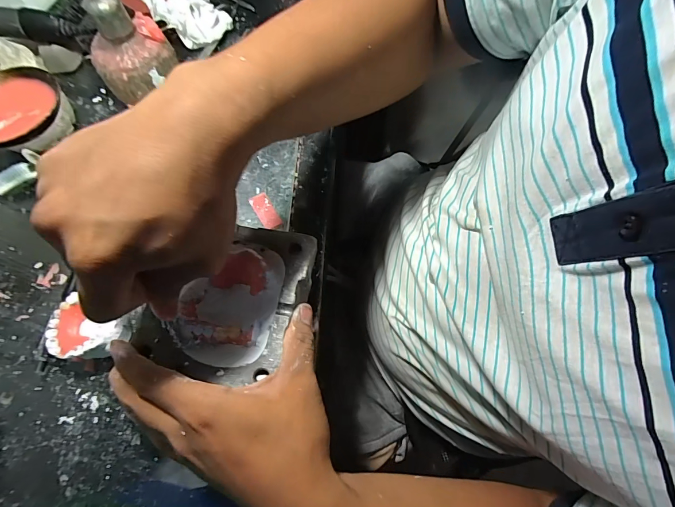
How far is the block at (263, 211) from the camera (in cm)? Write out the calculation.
Opposite edges: (255, 195), (275, 229)
True size ≈ 3.8 cm
Size in the image = √((275 - 255)² + (229 - 195)²) = 39 px
Focal length ≈ 350 px
Depth = focal length × true size / size in the image = 350 × 3.8 / 39 = 34.1 cm
